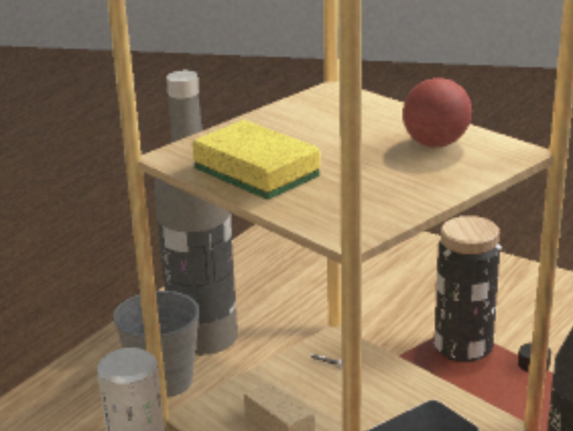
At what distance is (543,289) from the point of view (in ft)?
3.418

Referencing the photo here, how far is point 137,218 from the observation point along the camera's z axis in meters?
1.035

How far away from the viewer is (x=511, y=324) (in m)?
1.291

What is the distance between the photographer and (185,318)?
1209mm

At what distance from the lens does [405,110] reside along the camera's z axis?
0.993 meters

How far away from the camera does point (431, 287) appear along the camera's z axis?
4.479 feet

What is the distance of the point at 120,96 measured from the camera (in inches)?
38.72
